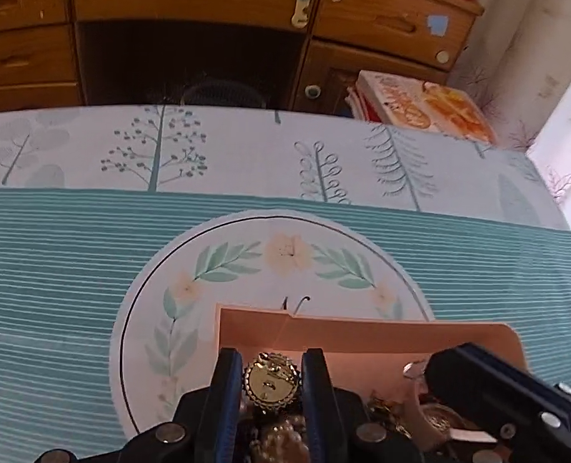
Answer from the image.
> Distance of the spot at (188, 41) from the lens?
73.2 centimeters, roughly.
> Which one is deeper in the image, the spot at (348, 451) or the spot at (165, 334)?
Farther: the spot at (165, 334)
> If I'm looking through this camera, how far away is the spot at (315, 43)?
About 73.7 centimeters.
